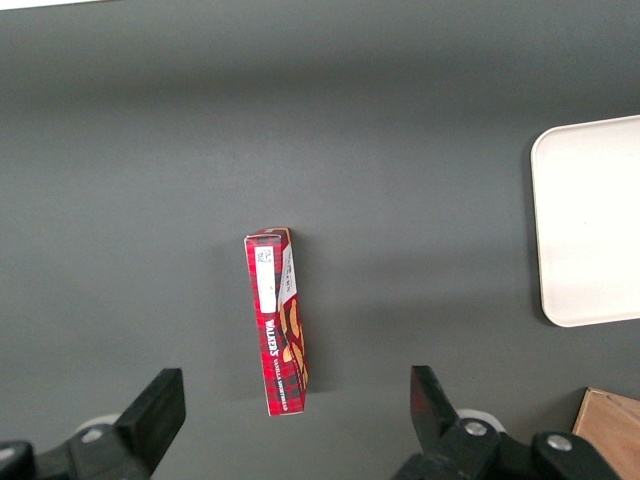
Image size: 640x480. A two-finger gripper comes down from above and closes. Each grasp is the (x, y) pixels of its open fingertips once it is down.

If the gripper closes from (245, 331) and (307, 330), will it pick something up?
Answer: Yes

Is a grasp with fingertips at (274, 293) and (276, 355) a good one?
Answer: No

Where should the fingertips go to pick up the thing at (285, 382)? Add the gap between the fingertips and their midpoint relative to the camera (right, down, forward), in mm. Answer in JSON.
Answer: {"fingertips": [[245, 313], [305, 335]], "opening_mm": 76, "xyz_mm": [-56, 95, 462]}

